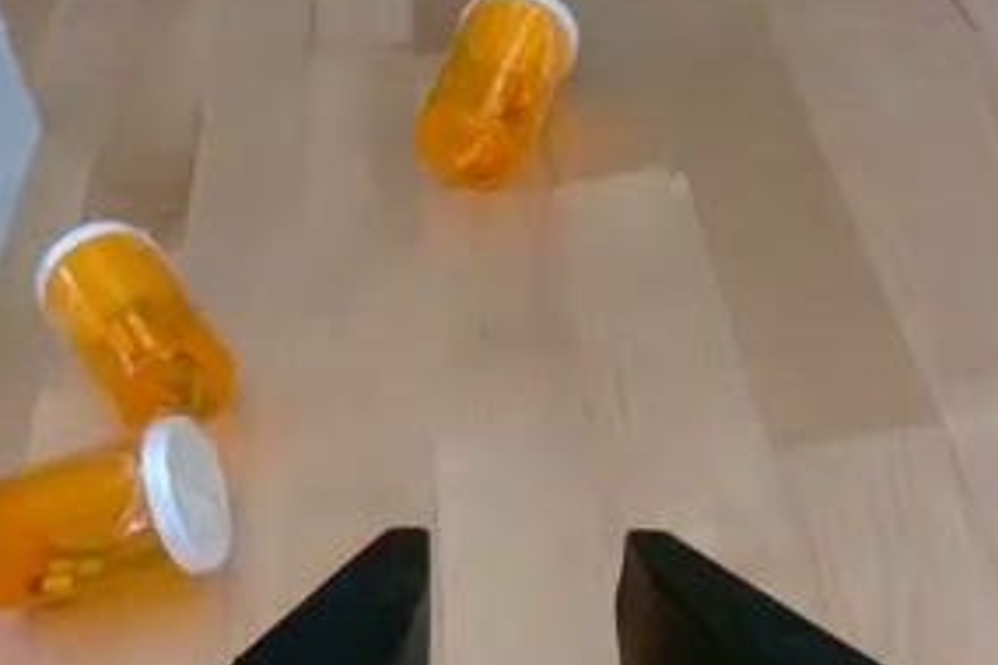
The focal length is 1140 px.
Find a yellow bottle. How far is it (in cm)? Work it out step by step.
Position in the image: (509, 61)
Opposite edges: (445, 64), (548, 108)
Size in the image = sqrt((548 - 445)^2 + (108 - 64)^2) = 112 px
Real size ≈ 4.2 cm
Depth = focal length * real size / size in the image = 1140 * 4.2 / 112 = 42.8 cm
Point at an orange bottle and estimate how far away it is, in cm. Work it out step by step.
Position in the image: (120, 309)
Opposite edges: (69, 231), (192, 415)
Size in the image = sqrt((192 - 69)^2 + (415 - 231)^2) = 221 px
Real size ≈ 7.8 cm
Depth = focal length * real size / size in the image = 1140 * 7.8 / 221 = 40.2 cm
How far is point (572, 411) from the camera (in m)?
0.35
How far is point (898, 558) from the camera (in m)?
0.29
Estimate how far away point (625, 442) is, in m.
0.34
